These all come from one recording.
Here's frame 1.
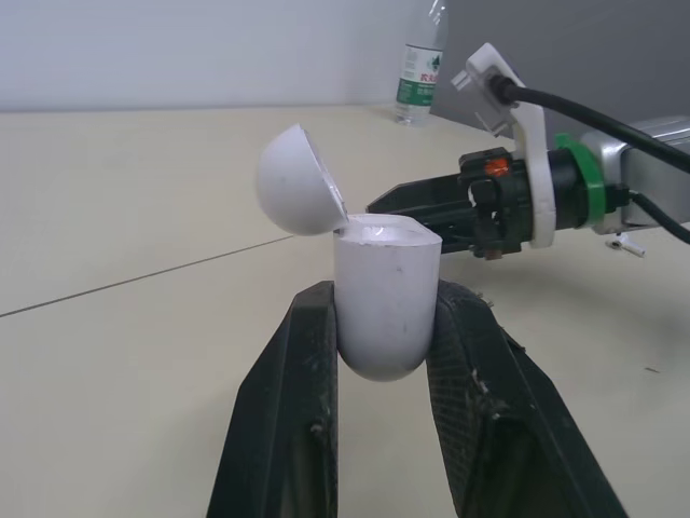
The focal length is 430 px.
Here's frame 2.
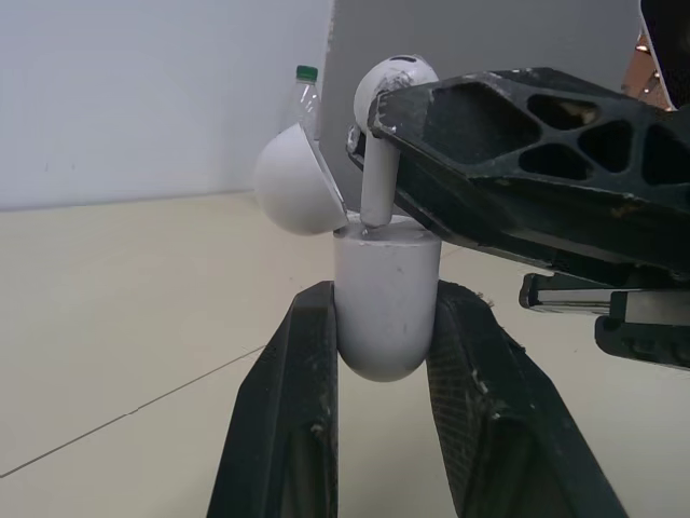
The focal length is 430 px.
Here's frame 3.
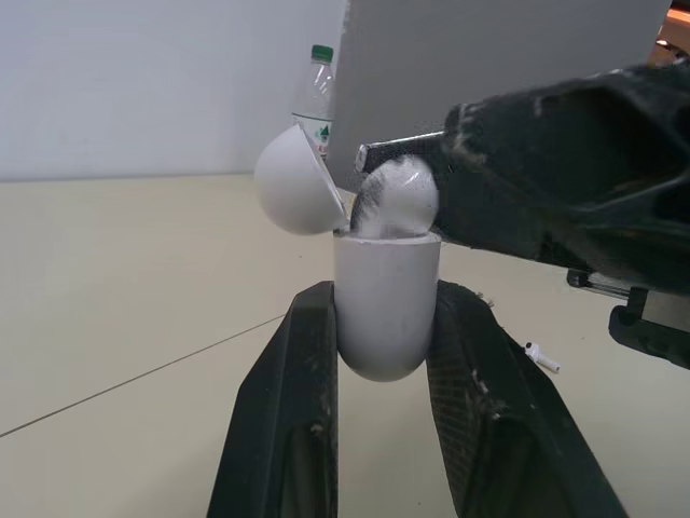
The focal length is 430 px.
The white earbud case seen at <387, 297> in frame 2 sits 75 mm from the camera.
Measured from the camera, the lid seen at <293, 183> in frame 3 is 72 mm away.
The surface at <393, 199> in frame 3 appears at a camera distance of 74 mm.
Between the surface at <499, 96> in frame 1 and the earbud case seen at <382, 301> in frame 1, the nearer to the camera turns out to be the earbud case seen at <382, 301> in frame 1.
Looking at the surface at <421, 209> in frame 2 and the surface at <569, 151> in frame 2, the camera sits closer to the surface at <569, 151> in frame 2.
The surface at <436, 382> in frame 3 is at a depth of 80 mm.
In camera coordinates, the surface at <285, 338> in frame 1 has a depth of 72 mm.
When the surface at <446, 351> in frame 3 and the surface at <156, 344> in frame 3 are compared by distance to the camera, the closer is the surface at <446, 351> in frame 3.
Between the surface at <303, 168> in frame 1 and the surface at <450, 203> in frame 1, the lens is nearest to the surface at <303, 168> in frame 1.
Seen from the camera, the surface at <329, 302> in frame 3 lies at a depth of 82 mm.
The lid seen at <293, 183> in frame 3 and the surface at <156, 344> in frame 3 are 226 mm apart.
